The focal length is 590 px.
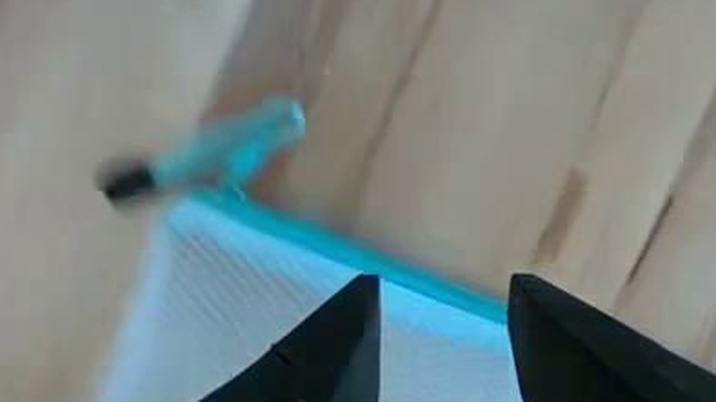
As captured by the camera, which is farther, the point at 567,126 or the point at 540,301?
the point at 567,126

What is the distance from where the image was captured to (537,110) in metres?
0.221

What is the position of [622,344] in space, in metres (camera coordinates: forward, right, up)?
(0.074, 0.034, -0.019)

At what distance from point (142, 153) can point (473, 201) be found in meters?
0.118

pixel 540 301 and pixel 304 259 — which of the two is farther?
pixel 304 259

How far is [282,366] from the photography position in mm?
70

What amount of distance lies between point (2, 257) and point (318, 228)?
0.339 feet

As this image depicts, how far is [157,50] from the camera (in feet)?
0.649

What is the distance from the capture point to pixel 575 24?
0.219 metres

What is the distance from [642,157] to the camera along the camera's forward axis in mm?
231

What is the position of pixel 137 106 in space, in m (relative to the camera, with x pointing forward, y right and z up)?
(0.199, -0.072, 0.031)

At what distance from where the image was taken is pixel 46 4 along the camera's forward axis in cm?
19.1

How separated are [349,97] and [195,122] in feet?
0.175

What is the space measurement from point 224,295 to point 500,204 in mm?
108

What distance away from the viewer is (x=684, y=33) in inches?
8.93

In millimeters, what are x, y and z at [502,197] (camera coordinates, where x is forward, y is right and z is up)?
(223, 56, 1)

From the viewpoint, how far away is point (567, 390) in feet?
0.255

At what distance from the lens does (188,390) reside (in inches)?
8.45

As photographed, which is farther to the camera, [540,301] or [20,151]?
[20,151]

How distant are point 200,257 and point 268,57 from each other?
7.3 cm

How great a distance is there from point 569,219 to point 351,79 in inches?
4.02
